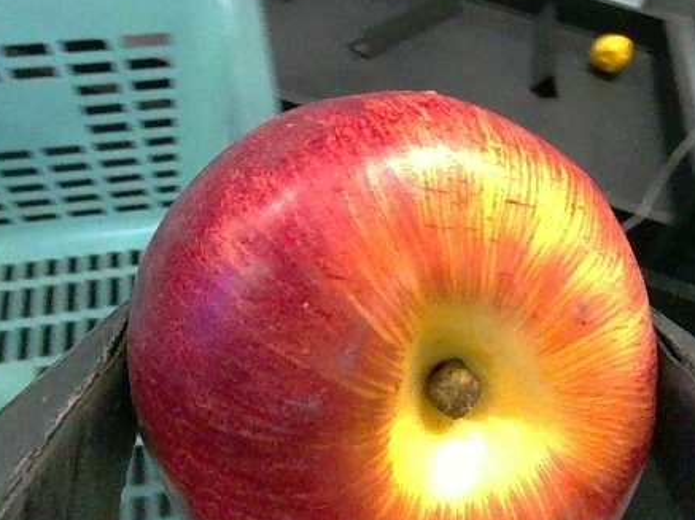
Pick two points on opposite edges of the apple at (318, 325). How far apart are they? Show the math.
True size ≈ 6.8 cm
Edge pixels: (131, 325), (651, 325)
Size in the image = 651 - 131 = 520 px
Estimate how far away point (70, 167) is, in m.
0.386
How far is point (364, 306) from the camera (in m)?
0.070
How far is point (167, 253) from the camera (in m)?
0.078
